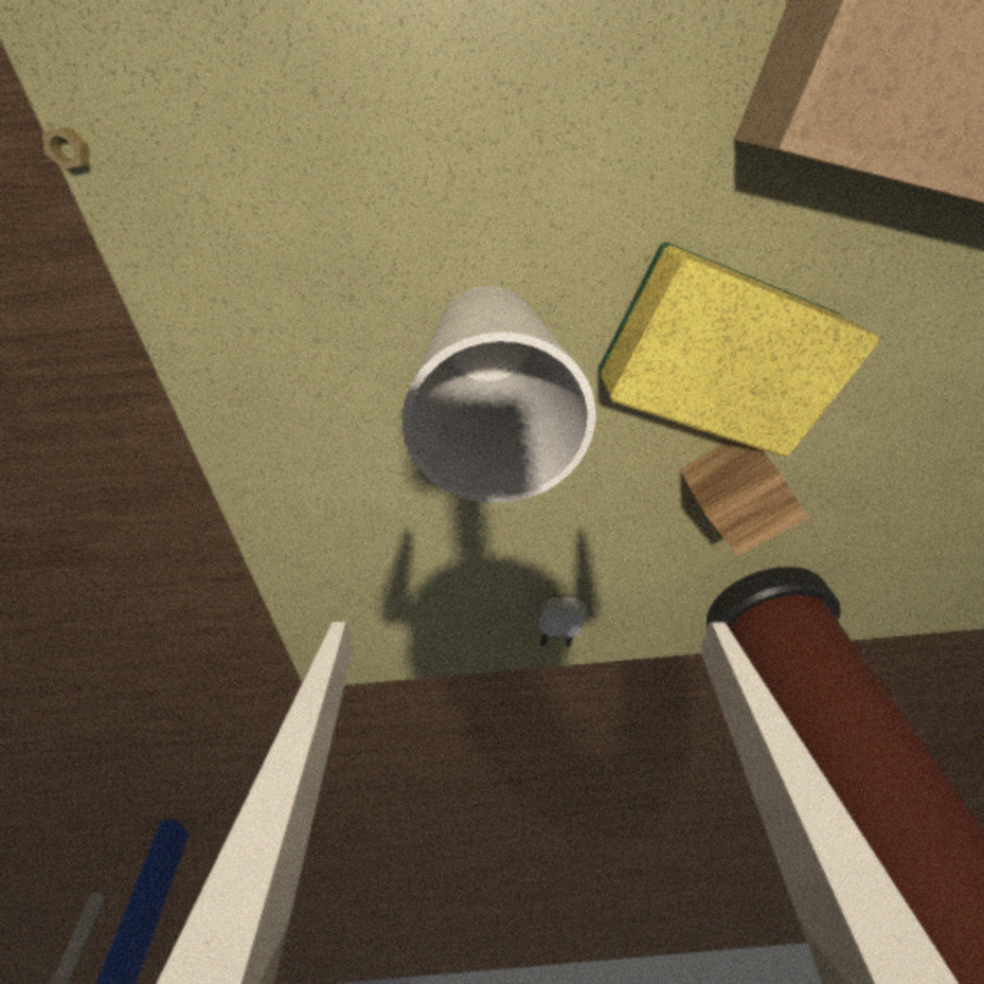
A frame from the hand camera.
(1) The gripper needs to line up with the cup; what side-to-side move does that take, in millimeters? A rough figure will do.
Solution: 5 mm left
(2) The gripper needs to line up with the sponge @ (730, 352); what side-to-side move does that take, in millimeters? A rough figure will do.
Solution: 102 mm right
(3) The gripper needs to line up with the charger; what side-to-side move does that take, in millimeters? A rough figure will do.
Solution: 42 mm right
(4) The gripper needs to line up with point (944, 879); what side-to-side move does that take, in millimeters? A rough figure will do.
Solution: 188 mm right
(5) The gripper needs to line up with the block @ (742, 494); what side-to-side move does that take, in millimeters? A rough figure will do.
Solution: 125 mm right
(6) The gripper needs to line up with the nut; what side-to-side move does that take, in millimeters? A rough figure will do.
Solution: 182 mm left
(7) For point (933, 297), what's the left/right correction for the gripper, in millimeters? A rough figure will do.
Solution: 216 mm right
(8) Left of the end effector or right of it, where's point (225, 113)?
Solution: left
